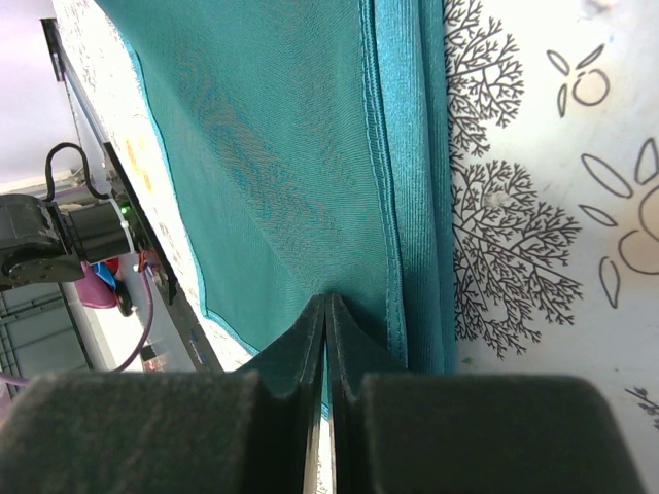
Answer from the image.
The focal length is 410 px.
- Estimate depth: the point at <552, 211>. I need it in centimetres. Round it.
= 8
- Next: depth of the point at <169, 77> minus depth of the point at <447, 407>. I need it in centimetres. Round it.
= 16
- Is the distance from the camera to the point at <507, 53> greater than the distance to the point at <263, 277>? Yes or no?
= no
